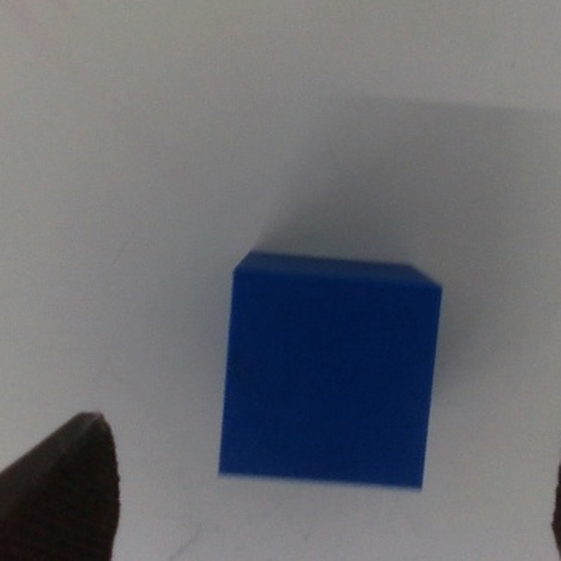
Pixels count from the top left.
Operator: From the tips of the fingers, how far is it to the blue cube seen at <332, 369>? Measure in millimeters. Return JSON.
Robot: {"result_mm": 50}
